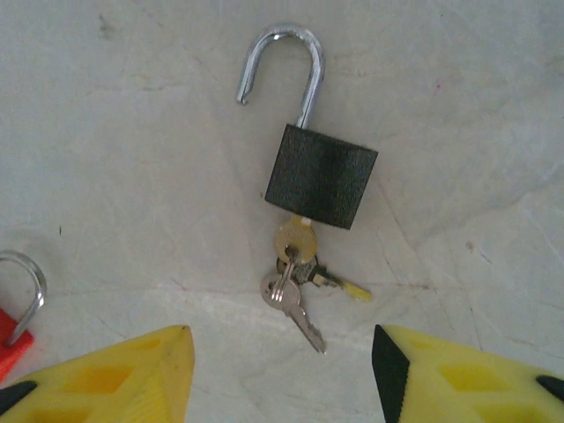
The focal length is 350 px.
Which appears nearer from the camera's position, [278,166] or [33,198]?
[278,166]

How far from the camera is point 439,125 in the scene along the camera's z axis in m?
0.12

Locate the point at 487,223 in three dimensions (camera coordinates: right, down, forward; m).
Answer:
(0.074, 0.004, 0.122)

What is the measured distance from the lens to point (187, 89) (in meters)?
0.13

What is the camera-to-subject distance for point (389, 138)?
0.12 meters

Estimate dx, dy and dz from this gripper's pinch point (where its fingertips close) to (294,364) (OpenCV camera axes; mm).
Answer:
(6, 29, 53)

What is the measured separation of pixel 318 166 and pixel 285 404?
0.11m

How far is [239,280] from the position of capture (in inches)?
5.53

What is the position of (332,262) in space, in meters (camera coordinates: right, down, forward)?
(0.021, 0.019, 0.133)

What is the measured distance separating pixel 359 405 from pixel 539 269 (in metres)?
0.09

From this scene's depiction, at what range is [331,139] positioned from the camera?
11.2 cm

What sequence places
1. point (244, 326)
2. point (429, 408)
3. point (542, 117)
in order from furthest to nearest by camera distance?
point (244, 326)
point (542, 117)
point (429, 408)

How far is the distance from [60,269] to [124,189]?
5.1 centimetres

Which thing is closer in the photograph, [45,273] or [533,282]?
[533,282]

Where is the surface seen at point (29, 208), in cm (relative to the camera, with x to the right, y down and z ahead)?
(-10.7, -0.2, 14.8)

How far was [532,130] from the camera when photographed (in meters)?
0.11

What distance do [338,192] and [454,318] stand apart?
0.07 metres

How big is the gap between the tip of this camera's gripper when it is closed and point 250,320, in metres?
0.05

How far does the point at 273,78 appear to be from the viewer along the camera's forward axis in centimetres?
12.1

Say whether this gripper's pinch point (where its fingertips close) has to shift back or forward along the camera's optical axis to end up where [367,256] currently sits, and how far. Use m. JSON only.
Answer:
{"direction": "forward", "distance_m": 0.038}

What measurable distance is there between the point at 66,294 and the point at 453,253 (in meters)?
0.16

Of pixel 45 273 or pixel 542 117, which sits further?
pixel 45 273

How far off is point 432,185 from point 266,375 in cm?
10.3

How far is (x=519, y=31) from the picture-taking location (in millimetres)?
108

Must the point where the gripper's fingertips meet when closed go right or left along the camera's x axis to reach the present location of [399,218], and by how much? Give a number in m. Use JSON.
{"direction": "right", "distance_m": 0.043}

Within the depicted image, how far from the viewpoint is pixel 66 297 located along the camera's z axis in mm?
155

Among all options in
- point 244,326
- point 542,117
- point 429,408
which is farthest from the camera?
point 244,326
